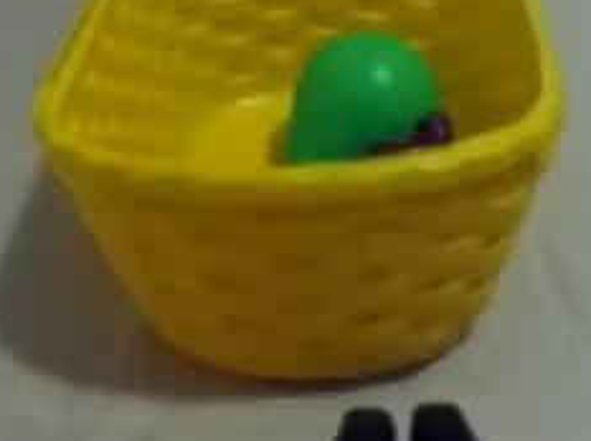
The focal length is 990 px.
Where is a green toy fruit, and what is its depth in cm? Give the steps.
Location: (369, 102)
Edges: (291, 107), (434, 82)
Size in pixels = sqrt((434 - 291)**2 + (107 - 82)**2) = 145 px
True size ~ 6.5 cm
Distance from the camera = focal length * true size / size in pixels = 990 * 6.5 / 145 = 44.4 cm
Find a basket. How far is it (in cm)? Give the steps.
Location: (303, 269)
Edges: (41, 138), (554, 138)
Size in pixels = 554 - 41 = 513 px
True size ~ 17.2 cm
Distance from the camera = focal length * true size / size in pixels = 990 * 17.2 / 513 = 33.2 cm
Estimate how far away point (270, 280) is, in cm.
33.1
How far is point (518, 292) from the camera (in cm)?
42.5
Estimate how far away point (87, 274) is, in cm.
43.2
